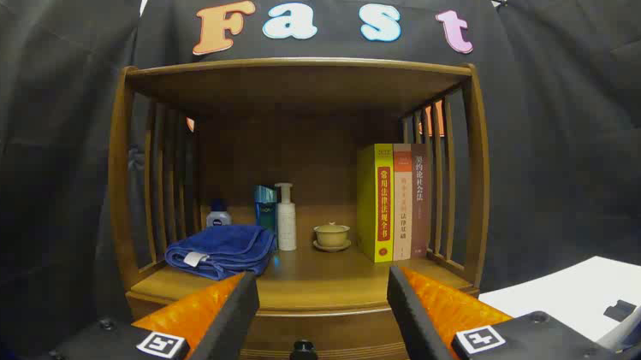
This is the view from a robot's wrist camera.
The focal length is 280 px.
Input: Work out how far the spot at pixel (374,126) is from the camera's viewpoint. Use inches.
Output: 28.8 in from the camera.
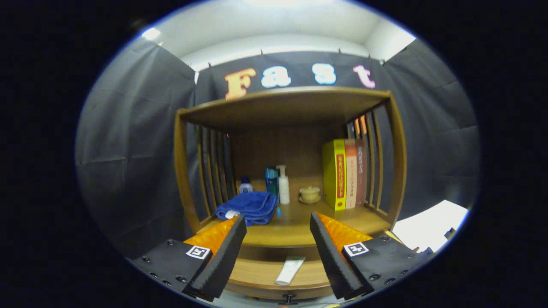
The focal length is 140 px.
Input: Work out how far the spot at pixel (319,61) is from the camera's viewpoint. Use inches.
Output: 36.8 in from the camera.
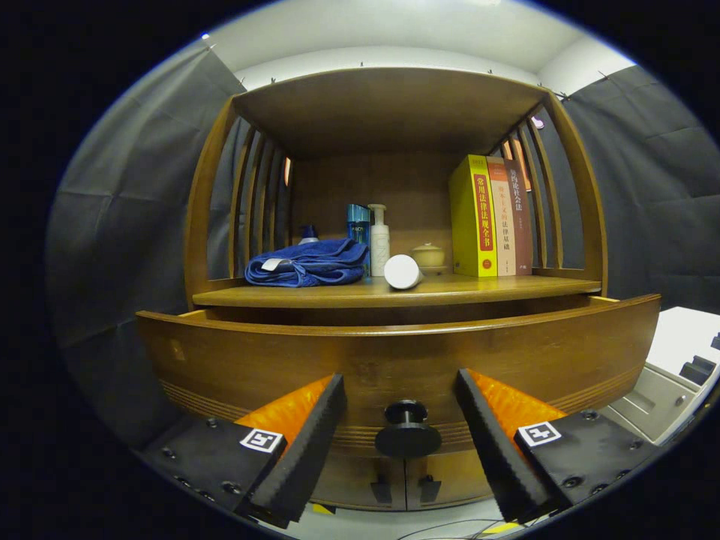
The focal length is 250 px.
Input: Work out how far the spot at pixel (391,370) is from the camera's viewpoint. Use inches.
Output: 5.7 in from the camera.
